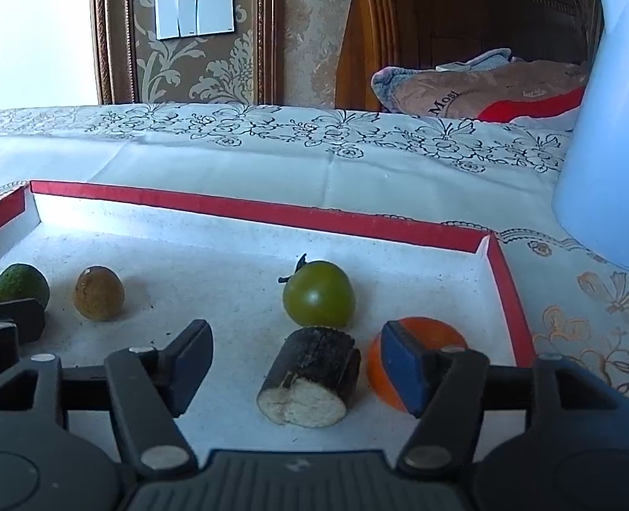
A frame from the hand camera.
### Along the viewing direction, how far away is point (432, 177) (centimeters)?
I'd say 38.4 centimeters.

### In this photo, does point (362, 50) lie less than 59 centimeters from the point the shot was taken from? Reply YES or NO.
NO

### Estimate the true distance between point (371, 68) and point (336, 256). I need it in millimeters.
The distance is about 922 millimeters.

